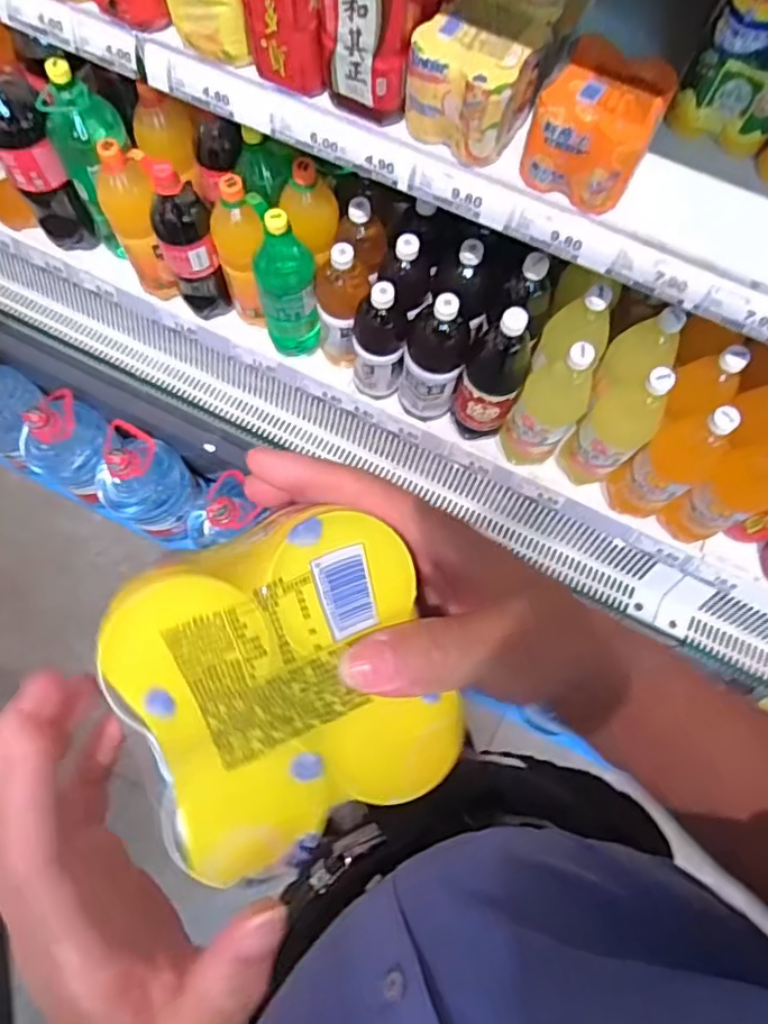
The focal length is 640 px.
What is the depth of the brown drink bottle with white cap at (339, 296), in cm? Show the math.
Endpoints: (352, 246), (327, 359)
Actual size ≈ 17.2 cm
Size in the image = √((352 - 327)² + (359 - 246)²) = 116 px
Distance from the camera = focal length × actual size / size in the image = 640 × 17.2 / 116 = 94.9 cm
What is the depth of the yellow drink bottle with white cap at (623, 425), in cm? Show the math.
Endpoints: (562, 472), (674, 372)
Actual size ≈ 20.4 cm
Size in the image = √((674 - 562)² + (472 - 372)²) = 150 px
Distance from the camera = focal length × actual size / size in the image = 640 × 20.4 / 150 = 87.0 cm
